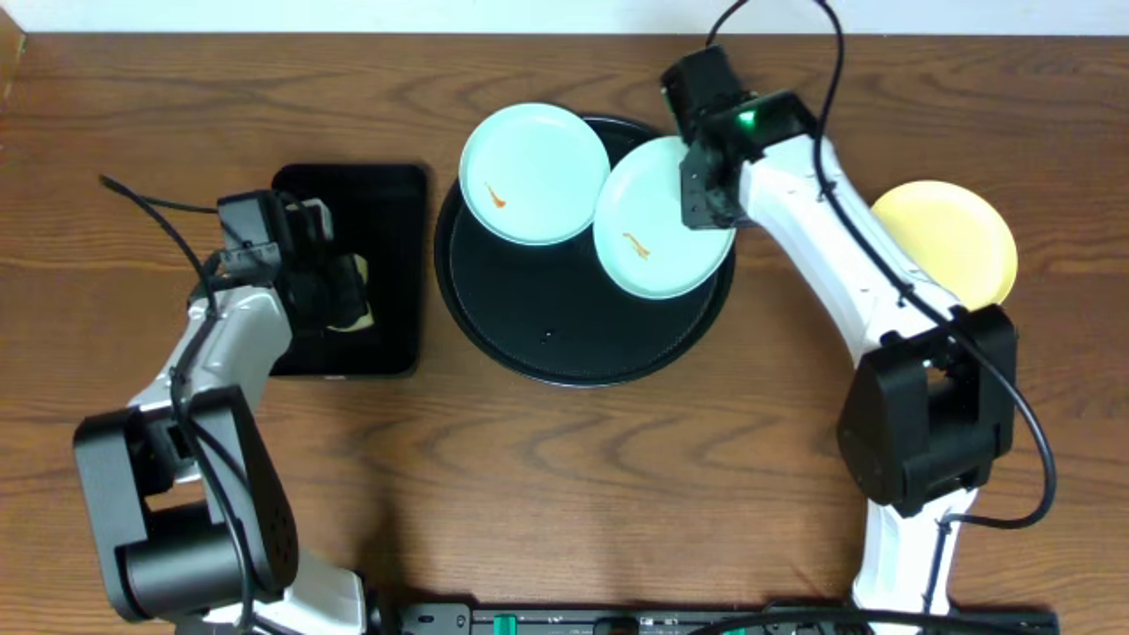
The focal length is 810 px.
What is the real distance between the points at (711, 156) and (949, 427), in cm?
25.3
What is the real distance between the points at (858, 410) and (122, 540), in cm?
44.4
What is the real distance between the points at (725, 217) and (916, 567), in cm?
35.2
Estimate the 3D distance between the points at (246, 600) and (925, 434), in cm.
41.8
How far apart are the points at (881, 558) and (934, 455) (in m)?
0.150
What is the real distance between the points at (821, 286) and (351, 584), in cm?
45.3
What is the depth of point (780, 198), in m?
0.566
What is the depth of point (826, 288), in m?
0.550
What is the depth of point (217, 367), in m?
0.512
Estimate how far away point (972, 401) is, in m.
0.517
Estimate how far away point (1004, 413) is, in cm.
50.2
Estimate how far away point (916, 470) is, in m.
0.506
